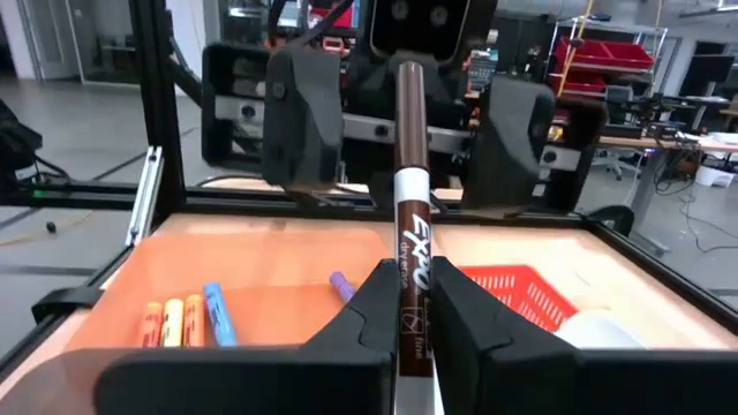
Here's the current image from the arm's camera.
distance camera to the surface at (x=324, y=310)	40.0 centimetres
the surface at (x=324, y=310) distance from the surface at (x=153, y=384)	37.6 centimetres
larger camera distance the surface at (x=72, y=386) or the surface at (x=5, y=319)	the surface at (x=5, y=319)
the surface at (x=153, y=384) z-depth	3.6 centimetres
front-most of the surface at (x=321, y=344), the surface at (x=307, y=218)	the surface at (x=321, y=344)
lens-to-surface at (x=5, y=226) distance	206.5 centimetres
